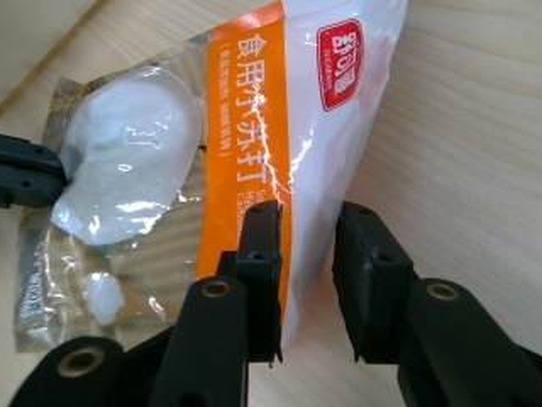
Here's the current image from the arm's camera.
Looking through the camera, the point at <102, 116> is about 17.9 centimetres away.
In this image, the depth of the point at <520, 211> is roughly 12.4 centimetres.
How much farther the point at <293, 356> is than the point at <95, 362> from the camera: 7.6 centimetres.
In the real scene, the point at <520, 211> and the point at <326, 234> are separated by 7.1 centimetres, point to point.
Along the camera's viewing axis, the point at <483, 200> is 12.9 centimetres out.
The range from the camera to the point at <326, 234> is 10.8 centimetres.
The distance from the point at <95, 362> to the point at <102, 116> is 15.1 centimetres.
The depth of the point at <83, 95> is 20.0 centimetres.
